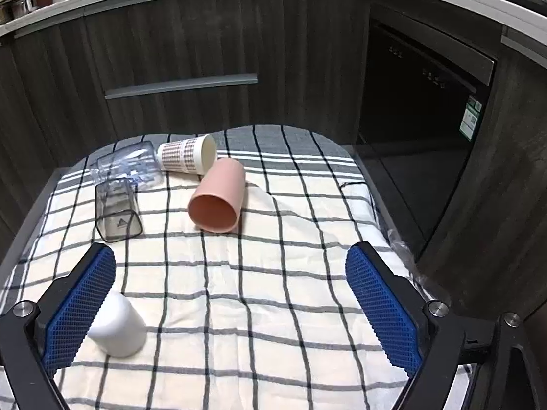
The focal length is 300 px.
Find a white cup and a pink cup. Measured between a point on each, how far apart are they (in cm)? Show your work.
White cup: pixel (186, 155), depth ~ 50.9 cm
Pink cup: pixel (213, 213), depth ~ 44.5 cm
Offset across the image ~ 10.0 cm
Depth offset = 50.9 - 44.5 = 6.4 cm
Total distance = sqrt(offset across the image**2 + depth offset**2) = sqrt(10.0**2 + 6.4**2) = 11.9 cm
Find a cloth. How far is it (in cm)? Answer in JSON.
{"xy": [262, 359], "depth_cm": 27.5}
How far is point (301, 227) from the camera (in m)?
0.42
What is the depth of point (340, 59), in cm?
99.7
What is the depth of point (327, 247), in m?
0.39
